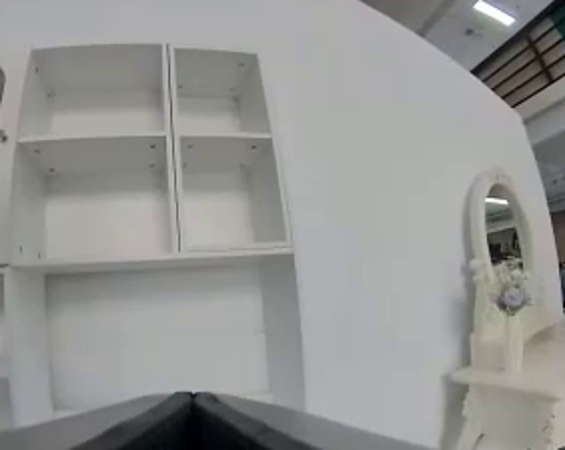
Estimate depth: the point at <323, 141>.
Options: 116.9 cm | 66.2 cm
116.9 cm

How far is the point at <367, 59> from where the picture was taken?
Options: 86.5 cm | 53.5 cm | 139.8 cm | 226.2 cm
139.8 cm

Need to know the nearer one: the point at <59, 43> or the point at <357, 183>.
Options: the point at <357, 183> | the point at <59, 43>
the point at <59, 43>

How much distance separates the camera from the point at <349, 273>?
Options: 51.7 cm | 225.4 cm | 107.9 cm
107.9 cm

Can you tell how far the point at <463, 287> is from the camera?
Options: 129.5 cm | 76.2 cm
129.5 cm

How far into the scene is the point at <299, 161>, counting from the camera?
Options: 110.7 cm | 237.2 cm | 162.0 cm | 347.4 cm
110.7 cm

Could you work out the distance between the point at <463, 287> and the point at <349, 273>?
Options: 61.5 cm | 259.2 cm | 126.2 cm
61.5 cm

